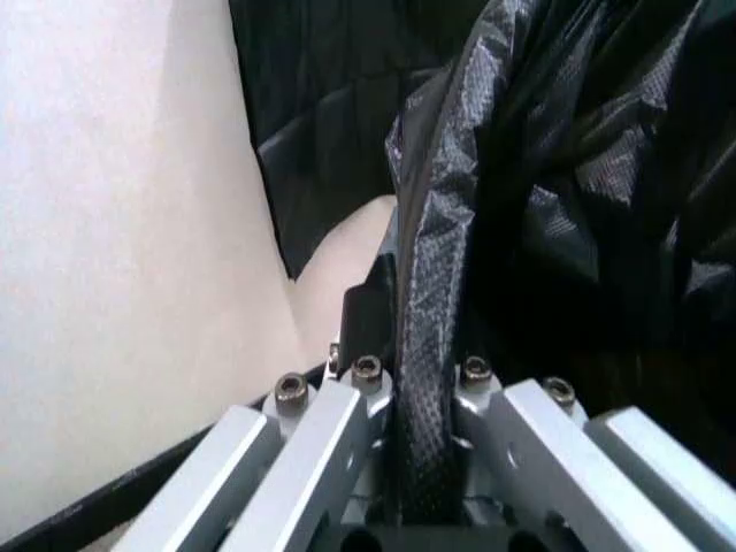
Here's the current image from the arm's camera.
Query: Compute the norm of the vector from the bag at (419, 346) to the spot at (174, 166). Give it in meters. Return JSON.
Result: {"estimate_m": 0.348}
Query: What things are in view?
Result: Shiny black plastic sheeting, metal gripper, pale surface
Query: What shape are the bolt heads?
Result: Round, with a socket in the top
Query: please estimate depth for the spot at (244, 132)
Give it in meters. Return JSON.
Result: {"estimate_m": 0.379}
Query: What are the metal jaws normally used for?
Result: Gripping objects
